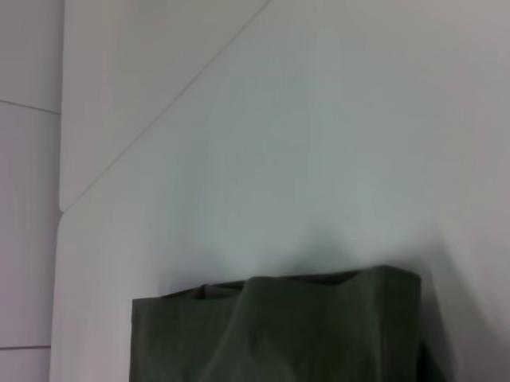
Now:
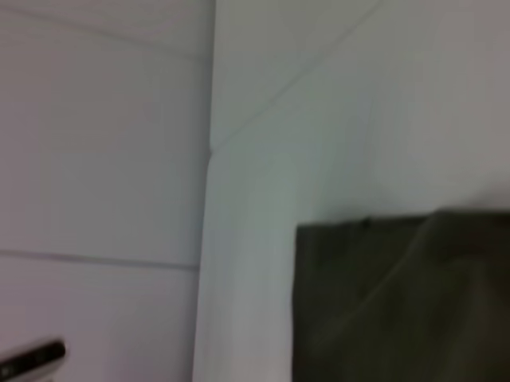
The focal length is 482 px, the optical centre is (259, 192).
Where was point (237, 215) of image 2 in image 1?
[87, 284]
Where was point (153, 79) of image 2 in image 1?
out of view
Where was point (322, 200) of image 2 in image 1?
[166, 267]
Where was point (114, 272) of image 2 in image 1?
out of view
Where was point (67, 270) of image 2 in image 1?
out of view
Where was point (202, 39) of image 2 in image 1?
[48, 96]
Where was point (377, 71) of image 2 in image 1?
[208, 135]
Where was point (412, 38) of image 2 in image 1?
[235, 105]
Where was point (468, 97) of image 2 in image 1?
[283, 163]
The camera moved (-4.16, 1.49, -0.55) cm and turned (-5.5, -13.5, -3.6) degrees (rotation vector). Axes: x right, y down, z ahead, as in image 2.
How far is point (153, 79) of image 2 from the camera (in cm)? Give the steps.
In image 1: out of view, so can't triangulate
Depth: about 85.3 cm
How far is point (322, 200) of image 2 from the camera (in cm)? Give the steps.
In image 1: (166, 267)
Lens distortion: small
Without the rotation = (166, 267) rotated by (5.5, 13.5, 3.6) degrees = (278, 217)
Disparity in x = 278 - 322 = -44 px
Pixels from centre = 278 - 259 = 19 px
Depth = (focal length * move right - pixels from centre * move ahead) / disparity = (482 * (-4.16) - 19 * (-0.55)) / (-44) = (-2005.12 - (-10.45)) / (-44) = -1994.67 / (-44) = 45.3 cm
